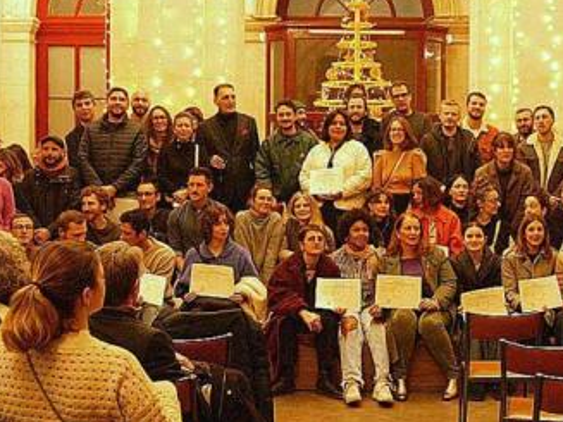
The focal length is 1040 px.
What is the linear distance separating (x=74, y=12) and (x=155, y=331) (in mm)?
12683

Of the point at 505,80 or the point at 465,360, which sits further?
the point at 505,80

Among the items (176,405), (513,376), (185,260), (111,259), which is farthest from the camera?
(185,260)

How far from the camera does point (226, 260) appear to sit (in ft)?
22.1

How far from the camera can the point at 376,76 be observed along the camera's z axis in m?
13.6

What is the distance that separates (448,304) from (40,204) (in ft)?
10.4

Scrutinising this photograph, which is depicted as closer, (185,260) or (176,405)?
(176,405)

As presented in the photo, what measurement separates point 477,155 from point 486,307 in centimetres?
259

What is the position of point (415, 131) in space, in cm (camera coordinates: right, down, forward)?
(118, -70, 910)

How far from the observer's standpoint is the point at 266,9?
49.3 feet

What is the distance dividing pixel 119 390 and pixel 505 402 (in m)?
2.20

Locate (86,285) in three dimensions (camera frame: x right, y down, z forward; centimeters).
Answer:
(-55, 21, 309)

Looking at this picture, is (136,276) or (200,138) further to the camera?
(200,138)

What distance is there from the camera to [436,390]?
23.1 feet

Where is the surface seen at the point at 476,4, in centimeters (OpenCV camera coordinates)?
(202, -215, 1067)

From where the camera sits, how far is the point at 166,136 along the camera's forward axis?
871 cm

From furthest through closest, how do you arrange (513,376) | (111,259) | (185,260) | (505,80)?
1. (505,80)
2. (185,260)
3. (513,376)
4. (111,259)

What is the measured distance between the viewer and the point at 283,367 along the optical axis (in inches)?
280

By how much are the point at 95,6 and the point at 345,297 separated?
1009 centimetres

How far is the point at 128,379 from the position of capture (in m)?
3.04

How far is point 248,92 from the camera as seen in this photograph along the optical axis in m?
14.8

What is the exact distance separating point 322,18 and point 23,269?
1183cm

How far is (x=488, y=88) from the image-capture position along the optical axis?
34.6 ft
